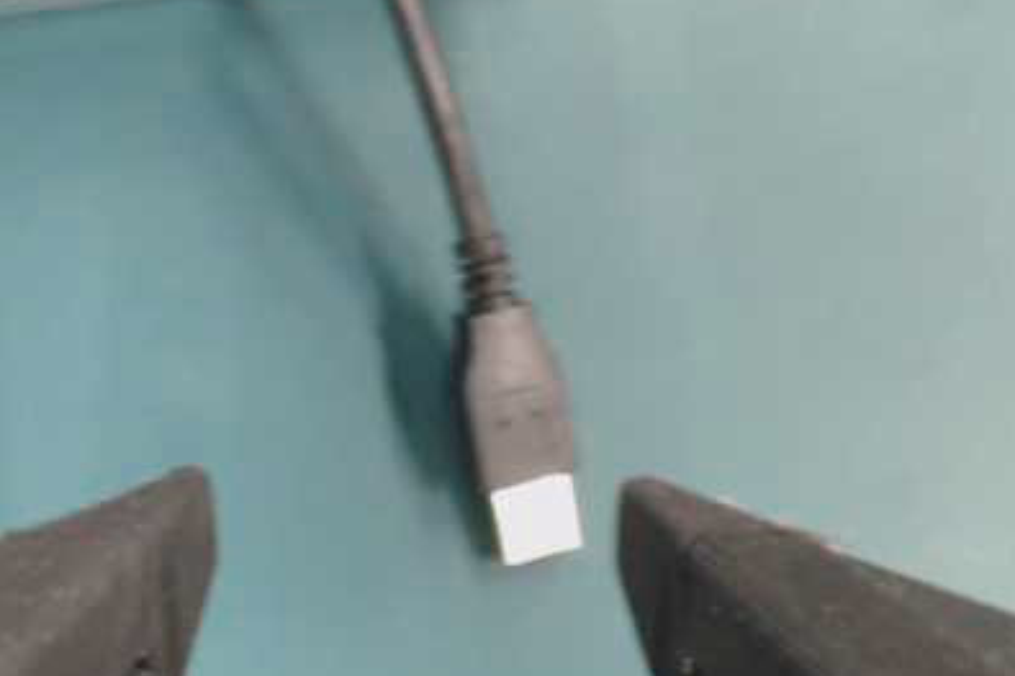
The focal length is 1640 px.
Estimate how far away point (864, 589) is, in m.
0.121
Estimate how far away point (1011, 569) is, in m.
0.275
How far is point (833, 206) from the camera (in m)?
0.273
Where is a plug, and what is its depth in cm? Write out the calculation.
Location: (520, 425)
Edges: (500, 306), (542, 557)
Size in the image = √((542 - 500)² + (557 - 306)²) = 254 px
Actual size ≈ 4.0 cm
Depth = focal length × actual size / size in the image = 1640 × 4.0 / 254 = 25.8 cm
